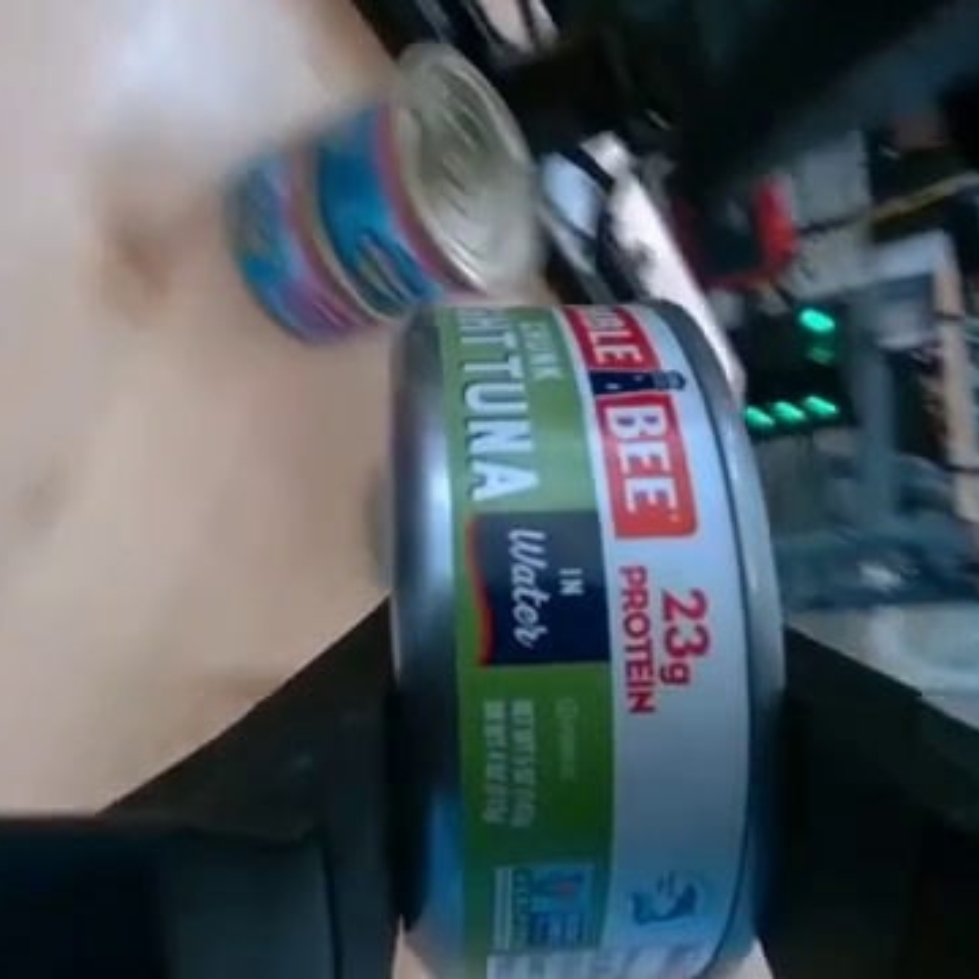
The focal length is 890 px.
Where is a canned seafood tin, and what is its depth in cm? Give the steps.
Position in the image: (583, 558)
Edge pixels: (396, 644), (779, 638)
Size in pixels = sqrt((779 - 396)^2 + (644 - 638)^2) = 383 px
Real size: about 3.5 cm
Distance = focal length * real size / size in pixels = 890 * 3.5 / 383 = 8.1 cm
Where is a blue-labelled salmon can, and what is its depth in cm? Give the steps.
Position in the image: (286, 262)
Edge pixels: (254, 160), (323, 340)
Size in pixels = sqrt((323 - 254)^2 + (340 - 160)^2) = 193 px
Real size: about 6.8 cm
Distance = focal length * real size / size in pixels = 890 * 6.8 / 193 = 31.4 cm
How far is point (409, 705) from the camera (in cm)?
8.1
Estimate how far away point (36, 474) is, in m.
0.251
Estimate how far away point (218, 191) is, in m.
0.325
